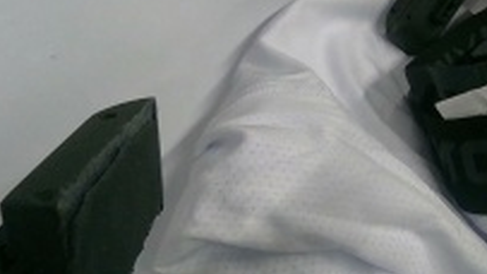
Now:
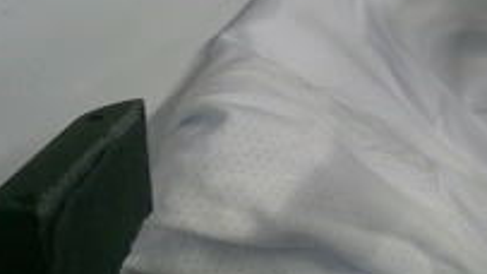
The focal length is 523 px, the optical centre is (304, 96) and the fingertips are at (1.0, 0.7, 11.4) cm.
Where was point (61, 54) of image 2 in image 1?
[101, 89]
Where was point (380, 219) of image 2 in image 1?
[387, 215]
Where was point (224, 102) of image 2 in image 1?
[241, 124]
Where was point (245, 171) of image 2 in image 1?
[263, 183]
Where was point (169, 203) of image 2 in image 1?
[197, 216]
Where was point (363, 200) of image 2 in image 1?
[370, 198]
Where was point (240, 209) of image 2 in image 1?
[259, 216]
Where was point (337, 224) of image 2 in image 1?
[347, 223]
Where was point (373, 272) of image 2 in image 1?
[384, 268]
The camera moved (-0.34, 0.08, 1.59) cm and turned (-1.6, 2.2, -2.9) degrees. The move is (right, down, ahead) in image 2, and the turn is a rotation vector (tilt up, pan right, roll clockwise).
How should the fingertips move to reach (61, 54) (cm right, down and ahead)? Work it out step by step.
In image 1: (101, 89)
Lens distortion: small, but the point shifts too little to triangulate reliably
Estimated depth ≈ 16.1 cm
Right of the camera = (x - centre x) × depth / focal length = (61 - 304) × 16.1 / 523 = -7.5 cm
Down from the camera = (y - centre y) × depth / focal length = (54 - 96) × 16.1 / 523 = -1.3 cm
Offset = (right, down, depth) - fingertips = (-7.5, -1.3, 16.1) - (1.0, 0.7, 11.4) = (-8.5, -2.0, 4.7) cm
If I closed now, would that point be between the fingertips? no
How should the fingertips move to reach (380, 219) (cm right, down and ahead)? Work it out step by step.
In image 1: (387, 215)
Lens distortion: small
Without the rotation = (387, 215) rotated by (1.6, -2.2, 2.9) degrees = (360, 203)
Shift in x = 360 - 380 = -20 px
Pixels from centre = 360 - 304 = 56 px
Depth = (focal length × move right - pixels from centre × move ahead) / shift = (523 × (-0.34) - 56 × 1.59) / (-20) = (-177.82 - 89.04) / (-20) = -266.86 / (-20) = 13.3 cm
Right of the camera = (x - centre x) × depth / focal length = (380 - 304) × 13.3 / 523 = 1.9 cm
Down from the camera = (y - centre y) × depth / focal length = (219 - 96) × 13.3 / 523 = 3.1 cm
Offset = (right, down, depth) - fingertips = (1.9, 3.1, 13.3) - (1.0, 0.7, 11.4) = (0.9, 2.4, 1.9) cm
If I closed now, would that point be between the fingertips? no
